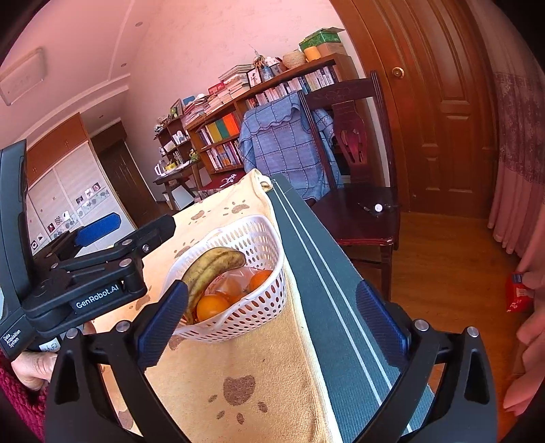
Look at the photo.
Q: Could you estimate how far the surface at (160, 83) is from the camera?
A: Maybe 80.5 inches.
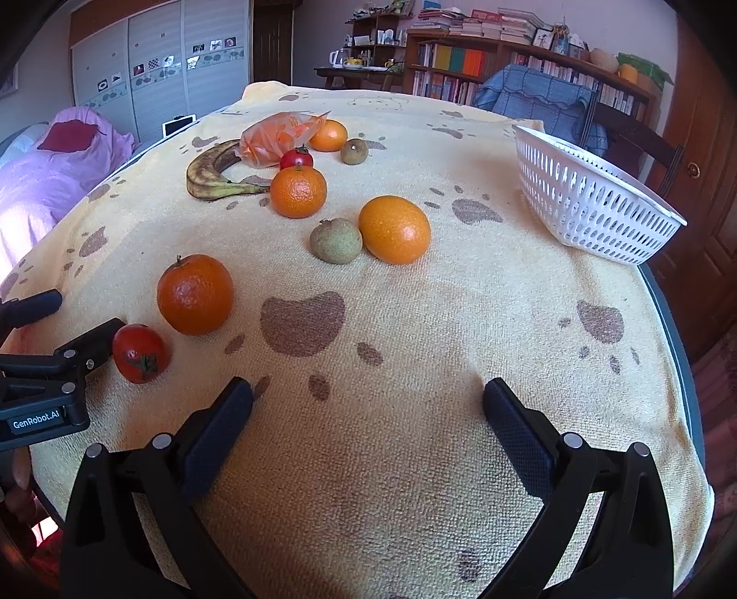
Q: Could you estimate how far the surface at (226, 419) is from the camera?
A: Maybe 3.3 inches.
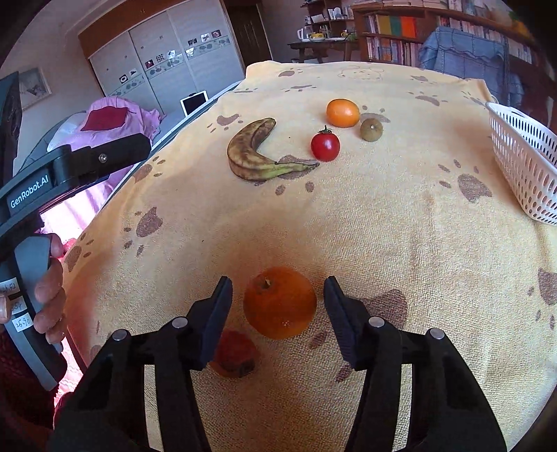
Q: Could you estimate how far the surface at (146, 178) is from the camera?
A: Maybe 10.5 inches.
